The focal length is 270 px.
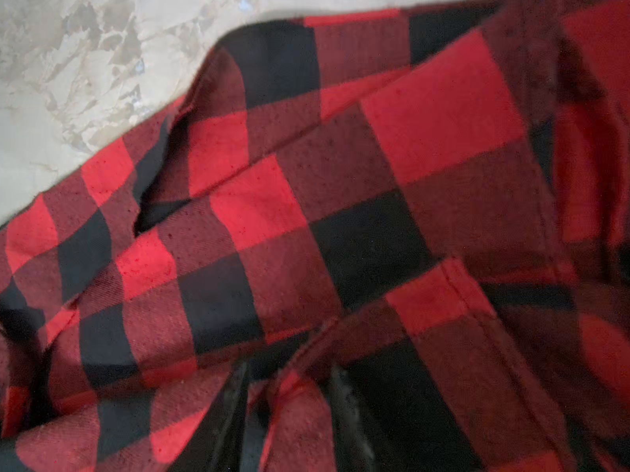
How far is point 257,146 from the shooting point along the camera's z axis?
128 mm

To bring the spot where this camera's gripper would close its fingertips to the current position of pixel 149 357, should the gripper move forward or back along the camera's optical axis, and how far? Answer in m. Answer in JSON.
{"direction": "forward", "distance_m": 0.036}

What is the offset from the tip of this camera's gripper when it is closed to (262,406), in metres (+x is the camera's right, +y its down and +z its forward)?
(-0.009, 0.009, 0.003)

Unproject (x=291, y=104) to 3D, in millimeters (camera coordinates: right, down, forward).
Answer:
(-12, -58, 123)

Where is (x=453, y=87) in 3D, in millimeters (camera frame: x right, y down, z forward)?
(44, -45, 90)

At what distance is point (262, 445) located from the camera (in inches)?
3.78

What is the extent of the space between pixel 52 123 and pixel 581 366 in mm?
303

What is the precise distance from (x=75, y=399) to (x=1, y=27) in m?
0.289

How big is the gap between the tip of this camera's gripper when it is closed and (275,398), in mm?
8

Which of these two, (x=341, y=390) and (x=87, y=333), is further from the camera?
(x=87, y=333)

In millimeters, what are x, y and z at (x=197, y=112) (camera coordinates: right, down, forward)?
(-63, -61, 134)

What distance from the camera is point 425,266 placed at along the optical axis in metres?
0.087

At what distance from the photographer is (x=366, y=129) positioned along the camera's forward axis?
0.339 ft

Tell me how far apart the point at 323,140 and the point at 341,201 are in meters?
0.025

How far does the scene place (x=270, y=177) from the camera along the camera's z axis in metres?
0.116

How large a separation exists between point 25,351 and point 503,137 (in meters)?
0.268

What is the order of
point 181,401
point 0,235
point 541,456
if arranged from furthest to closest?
point 0,235 → point 181,401 → point 541,456

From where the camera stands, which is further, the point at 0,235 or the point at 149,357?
the point at 0,235

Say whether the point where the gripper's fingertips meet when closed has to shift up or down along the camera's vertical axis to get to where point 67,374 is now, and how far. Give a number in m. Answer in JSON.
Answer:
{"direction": "down", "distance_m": 0.028}

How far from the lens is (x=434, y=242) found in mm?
99

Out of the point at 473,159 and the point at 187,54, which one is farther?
the point at 187,54

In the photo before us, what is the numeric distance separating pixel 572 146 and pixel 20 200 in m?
0.329

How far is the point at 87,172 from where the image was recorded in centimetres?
14.5

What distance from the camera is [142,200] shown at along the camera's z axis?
0.140m

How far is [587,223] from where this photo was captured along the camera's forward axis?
8.7 cm

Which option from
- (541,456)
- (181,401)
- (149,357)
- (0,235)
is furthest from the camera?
(0,235)
